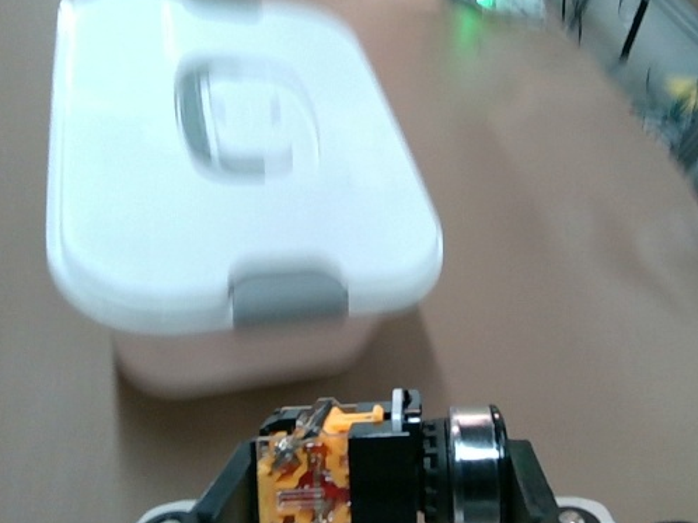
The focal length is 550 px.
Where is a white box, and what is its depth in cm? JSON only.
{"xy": [237, 184], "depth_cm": 34.1}
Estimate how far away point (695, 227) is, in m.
0.782
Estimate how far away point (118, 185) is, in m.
0.311
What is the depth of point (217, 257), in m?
0.305
